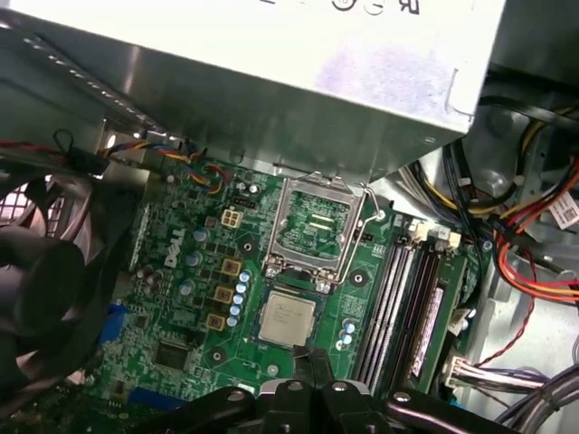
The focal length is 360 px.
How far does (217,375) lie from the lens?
0.23 metres

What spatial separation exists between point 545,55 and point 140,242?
27.2 cm

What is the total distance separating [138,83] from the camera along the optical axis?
0.438ft

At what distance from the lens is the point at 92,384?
23.5cm

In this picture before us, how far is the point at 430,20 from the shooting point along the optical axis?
93mm

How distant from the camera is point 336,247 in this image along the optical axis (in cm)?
23.4

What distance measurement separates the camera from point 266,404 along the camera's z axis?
10.3 cm

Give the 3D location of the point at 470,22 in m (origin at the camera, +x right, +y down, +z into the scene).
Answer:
(0.048, -0.053, 0.093)

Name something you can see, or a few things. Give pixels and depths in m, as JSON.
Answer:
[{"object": "cpu", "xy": [288, 318], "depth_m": 0.228}, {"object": "black fan", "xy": [45, 271], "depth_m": 0.131}, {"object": "white label", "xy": [271, 72], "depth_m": 0.094}, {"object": "green motherboard", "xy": [181, 298], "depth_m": 0.236}]

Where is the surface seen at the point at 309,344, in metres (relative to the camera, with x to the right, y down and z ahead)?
(0.014, 0.079, 0.233)

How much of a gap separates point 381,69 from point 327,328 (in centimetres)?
17.9

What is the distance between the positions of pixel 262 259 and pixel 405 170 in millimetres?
107

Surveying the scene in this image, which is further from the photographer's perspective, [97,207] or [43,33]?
[97,207]

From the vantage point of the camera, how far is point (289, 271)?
23.4 cm

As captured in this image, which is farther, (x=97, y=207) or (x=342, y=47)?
(x=97, y=207)

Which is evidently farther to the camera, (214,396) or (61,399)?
(61,399)

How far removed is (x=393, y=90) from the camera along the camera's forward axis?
9.3 centimetres
